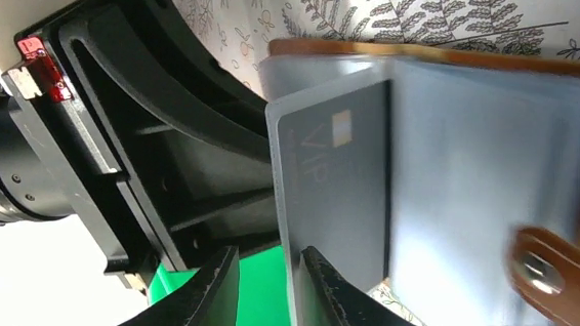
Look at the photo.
In the pointing direction, the distance still to close between the jaws and the dark card at x=339, y=185 is 2 centimeters.
